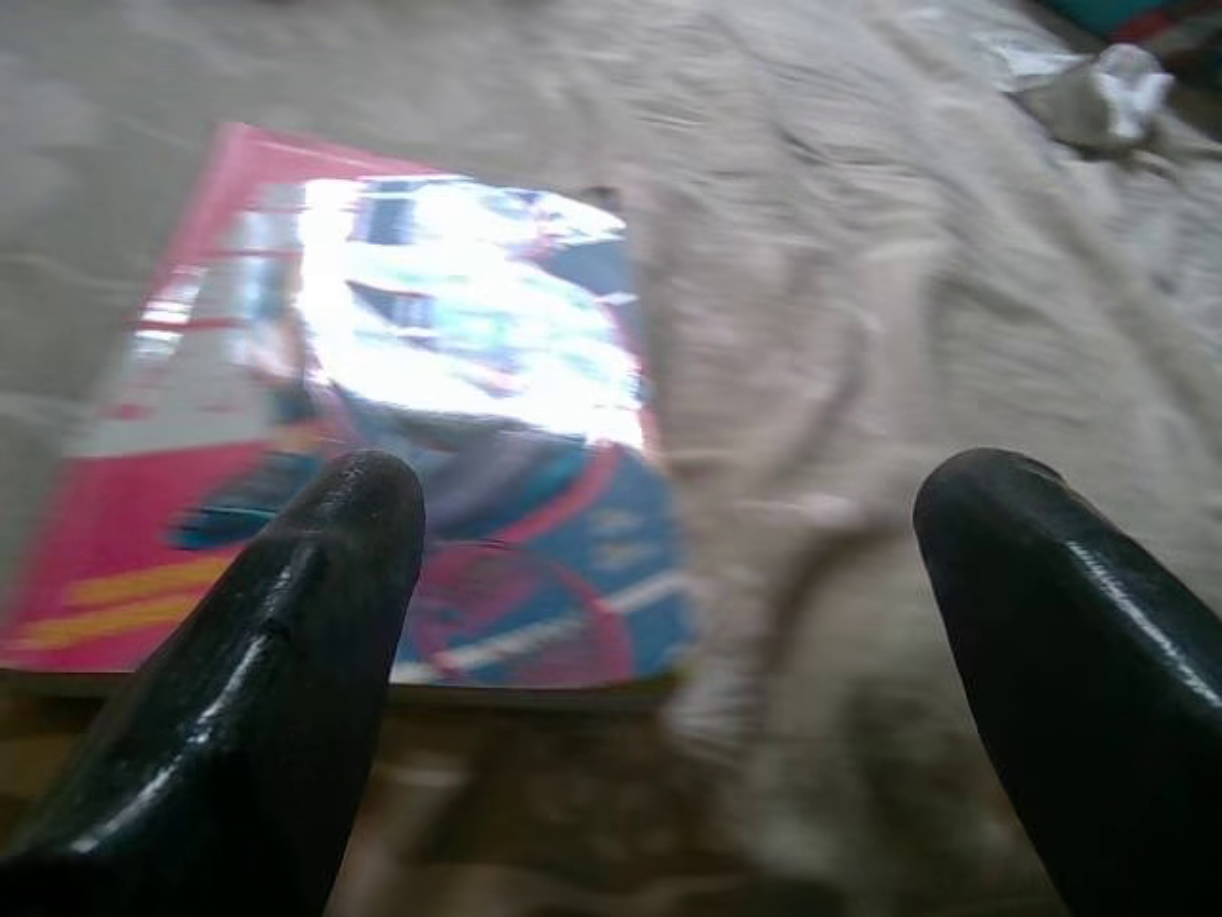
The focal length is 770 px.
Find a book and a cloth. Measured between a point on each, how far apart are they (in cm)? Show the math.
Book: pixel (346, 300), depth ≈ 23.8 cm
Cloth: pixel (892, 281), depth ≈ 36.7 cm
Gap across the image ≈ 21.9 cm
Depth gap = 36.7 - 23.8 = 12.9 cm
Distance = sqrt(gap across the image^2 + depth gap^2) = sqrt(21.9^2 + 12.9^2) = 25.4 cm
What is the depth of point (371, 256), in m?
0.25
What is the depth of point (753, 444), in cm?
26.3
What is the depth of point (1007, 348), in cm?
36.5
